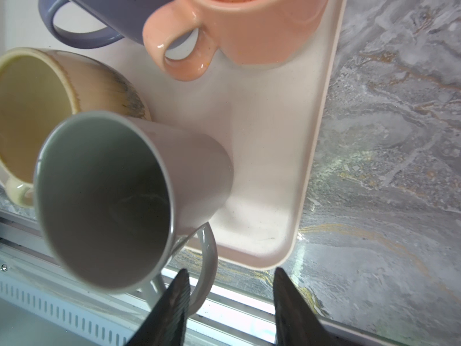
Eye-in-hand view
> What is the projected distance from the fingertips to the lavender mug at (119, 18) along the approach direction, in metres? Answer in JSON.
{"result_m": 0.101}
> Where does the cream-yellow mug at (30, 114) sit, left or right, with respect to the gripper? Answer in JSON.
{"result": "left"}
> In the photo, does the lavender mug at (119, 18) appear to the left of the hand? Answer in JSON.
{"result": true}
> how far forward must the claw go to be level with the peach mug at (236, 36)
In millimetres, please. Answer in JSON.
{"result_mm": 63}
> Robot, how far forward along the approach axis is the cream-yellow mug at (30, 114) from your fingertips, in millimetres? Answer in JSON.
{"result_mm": 93}
